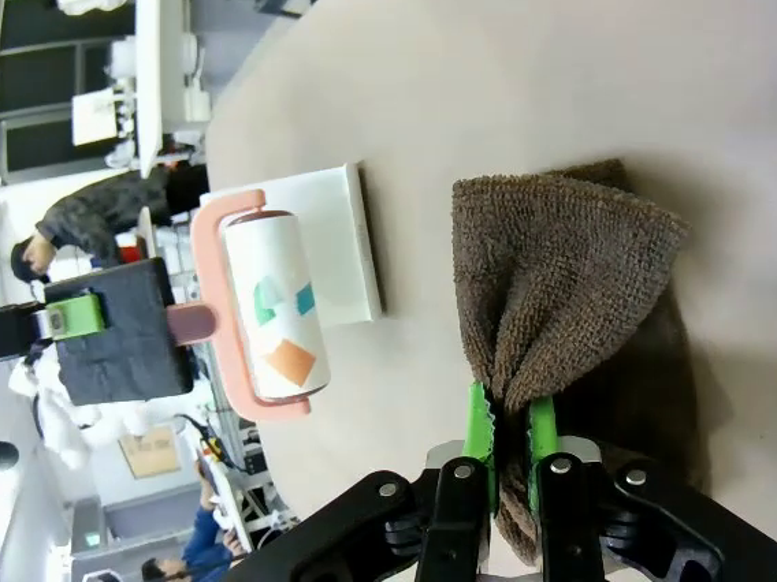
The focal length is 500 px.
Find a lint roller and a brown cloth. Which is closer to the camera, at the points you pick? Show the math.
Lint roller: pixel (252, 268), depth ~ 25.7 cm
Brown cloth: pixel (565, 257), depth ~ 13.5 cm
Compare the depths: 13.5 < 25.7
Closer to the camera: brown cloth
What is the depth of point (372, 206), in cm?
32.0
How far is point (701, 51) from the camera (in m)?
0.133
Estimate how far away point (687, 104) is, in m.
0.143
